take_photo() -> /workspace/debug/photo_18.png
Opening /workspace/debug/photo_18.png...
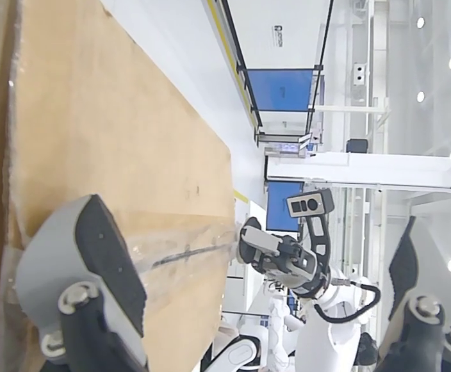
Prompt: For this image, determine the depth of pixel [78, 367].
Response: 6.5 cm

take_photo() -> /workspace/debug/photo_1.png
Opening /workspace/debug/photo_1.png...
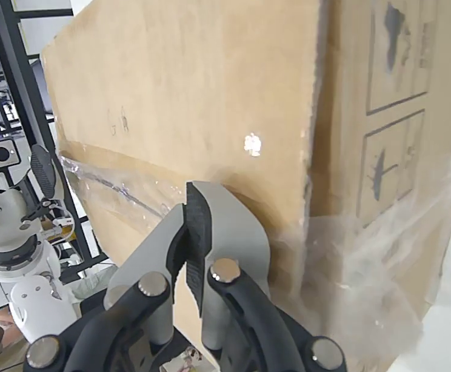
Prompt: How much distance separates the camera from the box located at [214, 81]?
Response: 11.4 cm

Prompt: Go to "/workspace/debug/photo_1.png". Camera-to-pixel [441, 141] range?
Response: 15.0 cm

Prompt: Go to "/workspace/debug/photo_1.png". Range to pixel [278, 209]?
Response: 10.7 cm

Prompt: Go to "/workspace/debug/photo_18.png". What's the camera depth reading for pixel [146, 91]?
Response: 16.7 cm

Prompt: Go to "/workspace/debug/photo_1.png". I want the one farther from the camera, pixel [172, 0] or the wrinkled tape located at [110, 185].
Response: the wrinkled tape located at [110, 185]

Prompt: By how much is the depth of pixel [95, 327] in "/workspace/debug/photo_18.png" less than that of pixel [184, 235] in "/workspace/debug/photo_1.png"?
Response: 3.4 cm

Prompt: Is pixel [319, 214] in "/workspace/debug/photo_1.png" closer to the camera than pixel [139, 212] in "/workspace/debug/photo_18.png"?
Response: yes

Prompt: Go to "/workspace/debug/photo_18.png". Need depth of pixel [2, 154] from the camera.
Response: 9.8 cm

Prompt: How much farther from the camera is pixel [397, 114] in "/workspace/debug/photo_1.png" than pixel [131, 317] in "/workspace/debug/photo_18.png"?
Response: 2.3 cm

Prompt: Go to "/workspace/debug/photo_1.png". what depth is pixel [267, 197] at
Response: 10.7 cm

